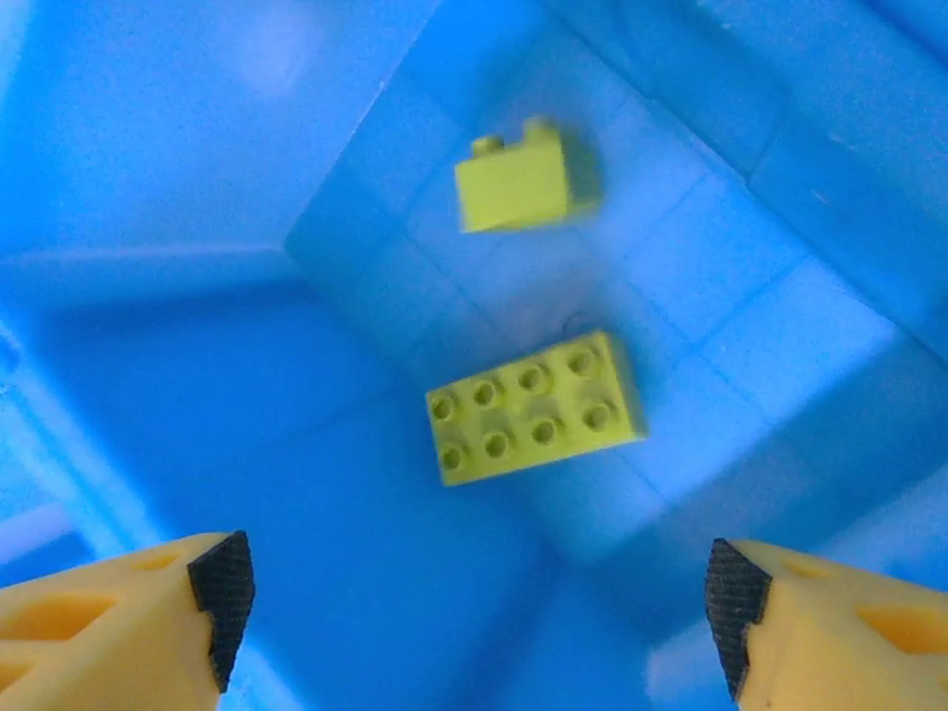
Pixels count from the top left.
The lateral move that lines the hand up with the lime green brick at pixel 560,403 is 0.9 inches to the right.
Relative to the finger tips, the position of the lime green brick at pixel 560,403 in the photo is higher.
